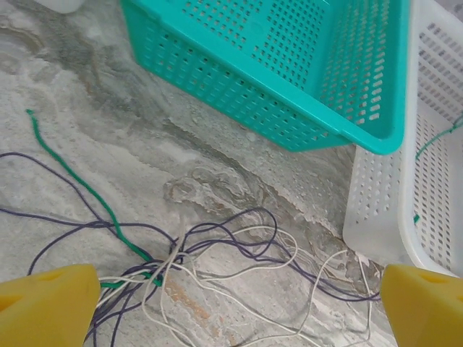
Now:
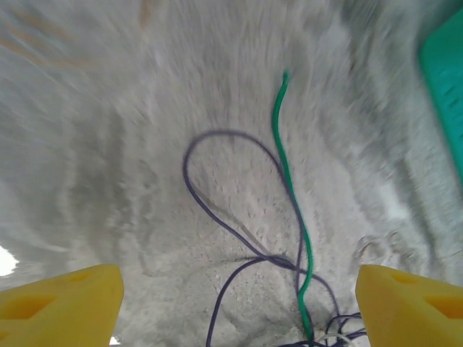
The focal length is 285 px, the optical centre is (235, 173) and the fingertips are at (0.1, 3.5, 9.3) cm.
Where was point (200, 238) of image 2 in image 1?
[16, 233]
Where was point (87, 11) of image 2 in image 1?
out of view
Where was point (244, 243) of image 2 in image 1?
[58, 223]
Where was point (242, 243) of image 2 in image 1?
[56, 223]
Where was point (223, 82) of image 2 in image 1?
out of view
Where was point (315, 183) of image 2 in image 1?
[98, 165]
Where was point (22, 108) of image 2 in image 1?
out of view
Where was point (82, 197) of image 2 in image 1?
out of view
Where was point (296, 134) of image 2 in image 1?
[64, 141]
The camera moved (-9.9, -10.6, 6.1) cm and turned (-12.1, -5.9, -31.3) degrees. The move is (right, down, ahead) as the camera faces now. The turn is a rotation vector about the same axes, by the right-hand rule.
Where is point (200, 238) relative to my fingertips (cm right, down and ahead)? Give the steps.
In image 1: (16, 233)
Lens distortion: small
Corrected for the turn = (16, 233) rotated by (12.1, 5.9, 31.3) degrees = (71, 65)
Shift in y = 65 - 238 = -173 px
Pixels from centre = 65 - 173 = -108 px
Depth = (focal length * move down - pixels from centre * move ahead) / shift = (285 * (-10.6) - (-108) * 6.1) / (-173) = (-3021 - (-658.8)) / (-173) = -2362.2 / (-173) = 13.7 cm
Right of the camera = (x - centre x) * depth / focal length = (200 - 235) * 13.7 / 285 = -1.7 cm
Down from the camera = (y - centre y) * depth / focal length = (238 - 173) * 13.7 / 285 = 3.1 cm
From the fingertips = (right, down, depth) - fingertips = (-1.7, 3.1, 13.7) - (0.1, 3.5, 9.3) = (-1.8, -0.4, 4.4) cm
If I closed now, would that point be between the fingertips? no
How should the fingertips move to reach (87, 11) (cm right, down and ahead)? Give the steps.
In image 1: out of view, so can't triangulate
Depth by eye: about 10.8 cm
Right of the camera: about -5.7 cm
Down from the camera: about -6.3 cm
From the fingertips = (right, down, depth) - fingertips = (-5.7, -6.3, 10.8) - (0.1, 3.5, 9.3) = (-5.8, -9.8, 1.5) cm
If I closed now, would that point be between the fingertips? no
